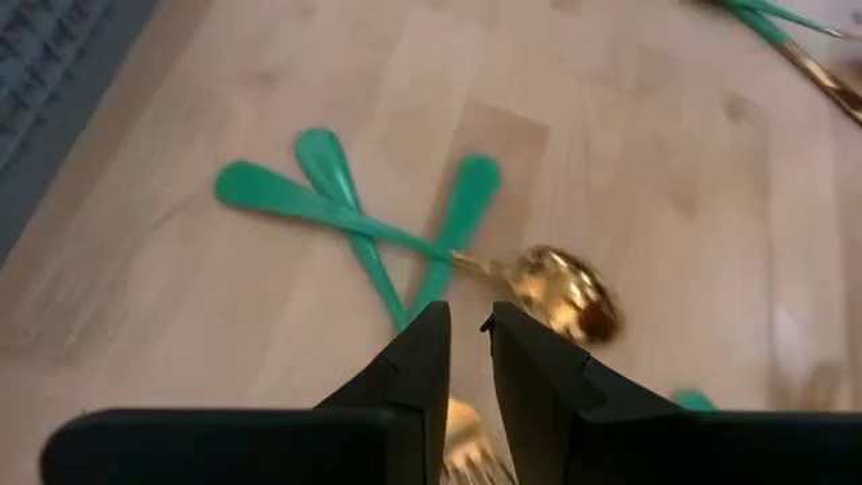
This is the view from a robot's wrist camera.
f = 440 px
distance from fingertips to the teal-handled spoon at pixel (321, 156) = 13 cm
